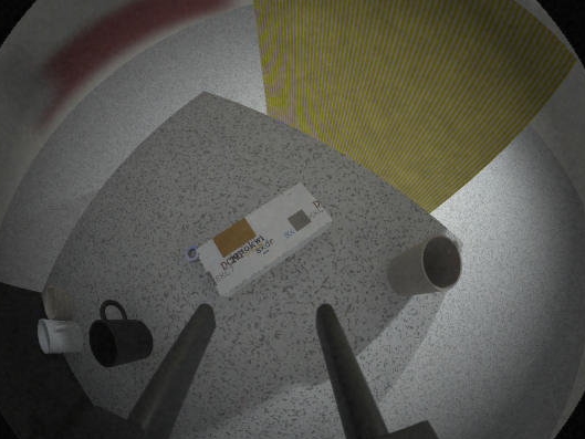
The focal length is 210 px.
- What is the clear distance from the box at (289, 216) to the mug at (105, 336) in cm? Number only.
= 17
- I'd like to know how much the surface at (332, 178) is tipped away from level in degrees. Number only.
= 0
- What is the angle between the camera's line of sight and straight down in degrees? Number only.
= 22
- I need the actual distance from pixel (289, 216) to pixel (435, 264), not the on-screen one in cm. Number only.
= 25
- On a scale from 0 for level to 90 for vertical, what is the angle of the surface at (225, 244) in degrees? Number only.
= 0
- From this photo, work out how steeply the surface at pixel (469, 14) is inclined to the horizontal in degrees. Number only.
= 90
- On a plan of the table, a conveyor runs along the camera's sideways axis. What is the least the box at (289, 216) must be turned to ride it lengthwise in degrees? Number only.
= 36
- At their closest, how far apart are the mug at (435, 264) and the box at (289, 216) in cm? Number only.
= 12
